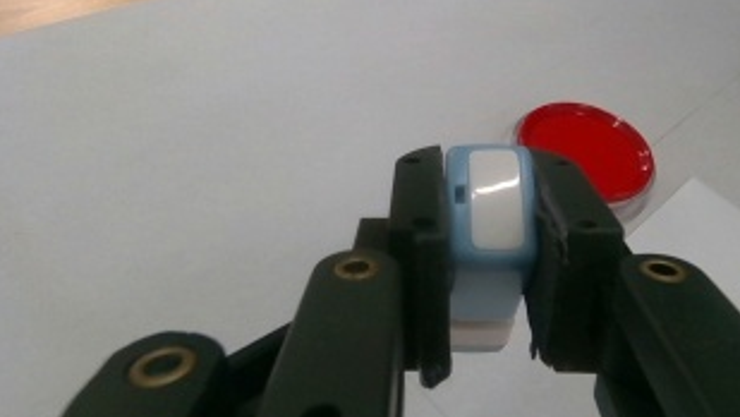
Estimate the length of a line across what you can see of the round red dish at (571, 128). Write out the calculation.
Real size ≈ 7.4 cm
Opposite edges: (538, 110), (650, 183)
Size in the image = √((650 - 538)² + (183 - 110)²) = 134 px
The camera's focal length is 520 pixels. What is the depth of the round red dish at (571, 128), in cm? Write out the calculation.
Distance from the camera = focal length · real size / size in the image = 520 · 7.4 / 134 = 28.7 cm
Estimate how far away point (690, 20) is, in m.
0.42
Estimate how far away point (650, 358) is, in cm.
6.7
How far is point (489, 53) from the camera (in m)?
0.35
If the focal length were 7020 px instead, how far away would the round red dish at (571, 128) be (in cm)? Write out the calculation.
Distance from the camera = focal length · real size / size in the image = 7020 · 7.4 / 134 = 387.7 cm
